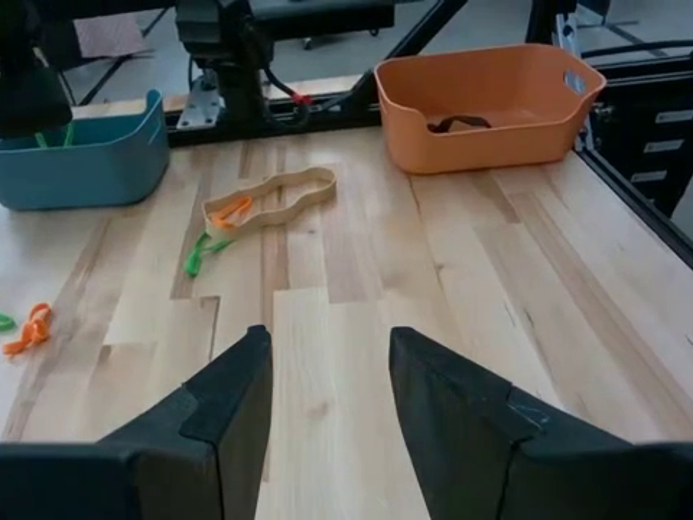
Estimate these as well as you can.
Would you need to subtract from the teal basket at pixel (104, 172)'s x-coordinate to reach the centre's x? No.
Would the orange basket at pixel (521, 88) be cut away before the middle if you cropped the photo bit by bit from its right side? Yes.
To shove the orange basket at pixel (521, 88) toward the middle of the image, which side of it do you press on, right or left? Right.
